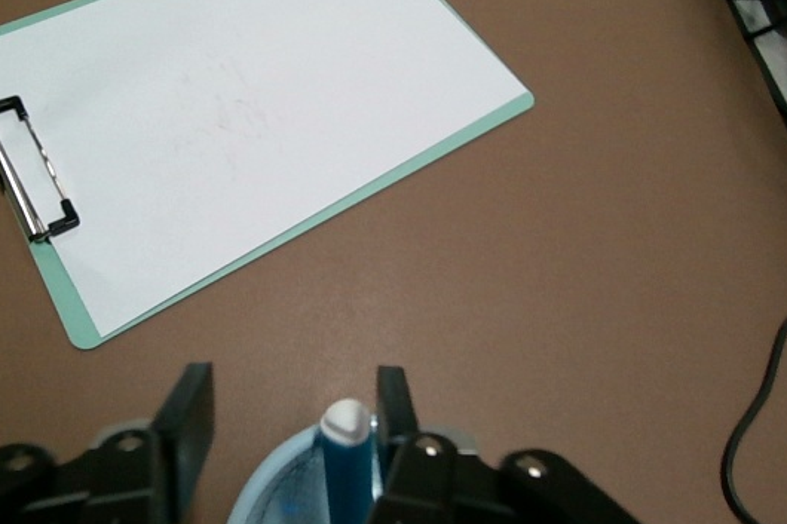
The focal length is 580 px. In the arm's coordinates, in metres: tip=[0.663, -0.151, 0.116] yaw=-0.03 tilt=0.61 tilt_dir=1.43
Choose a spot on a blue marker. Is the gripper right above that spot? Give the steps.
Blue marker: pixel (348, 423)
Going straight down, the gripper lands at: (294, 435)
Error right in the picture ~ 0.014 m
Error up in the picture ~ -0.007 m, after correcting for the viewing angle (in raw pixels, the point is above the landing spot)
Picture right, in the arm's axes = (cos(yaw), sin(yaw)) = (cos(-0.03), sin(-0.03)) = (1.000, -0.030)
Picture up, in the arm's axes = (-sin(yaw), cos(yaw)) = (0.030, 1.000)
Move = error right * picture right + error up * picture up = 0.014 * (1.000, -0.030) + (-0.007) * (0.030, 1.000) = (0.014, -0.007) m
Target = tip + move = (0.663, -0.151) + (0.014, -0.007) = (0.677, -0.158) m
Distance to move = sqrt(0.014**2 + (-0.007)**2) = 0.016 m
Lined up (within 0.02 m)? 0.016 < 0.02, so yes
